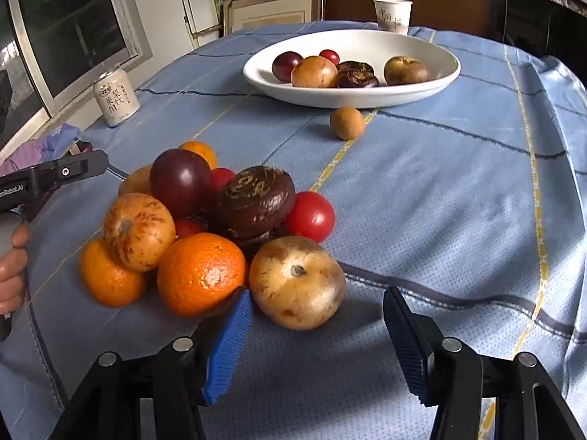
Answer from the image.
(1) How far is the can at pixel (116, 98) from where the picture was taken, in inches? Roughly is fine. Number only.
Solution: 12
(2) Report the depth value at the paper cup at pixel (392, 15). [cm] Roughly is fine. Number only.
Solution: 38
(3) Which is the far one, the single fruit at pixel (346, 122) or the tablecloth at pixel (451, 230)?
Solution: single fruit
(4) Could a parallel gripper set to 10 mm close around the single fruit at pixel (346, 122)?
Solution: No.
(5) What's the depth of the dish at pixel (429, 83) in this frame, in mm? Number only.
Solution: 203
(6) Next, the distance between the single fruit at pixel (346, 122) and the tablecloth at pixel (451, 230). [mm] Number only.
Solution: 113
